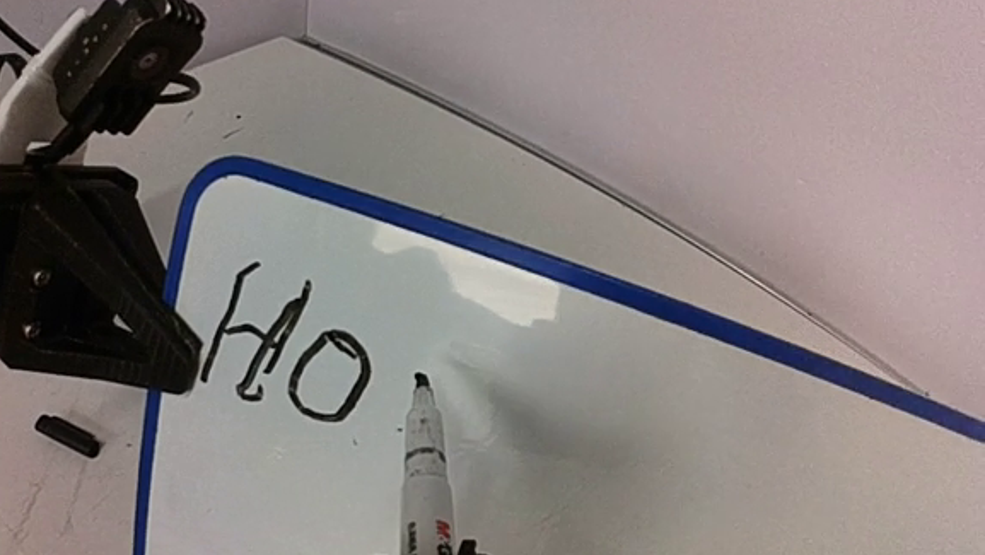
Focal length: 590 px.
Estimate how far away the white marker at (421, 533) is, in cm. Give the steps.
Physical size ~ 1.0 cm
Endpoints: (399, 534), (456, 533)
Apparent size = sqrt((456 - 399)**2 + (534 - 533)**2) = 57 px
Depth = focal length * physical size / apparent size = 590 * 1.0 / 57 = 10.4 cm
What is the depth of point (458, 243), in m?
0.159
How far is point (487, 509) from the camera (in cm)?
16.5
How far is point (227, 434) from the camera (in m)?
0.186
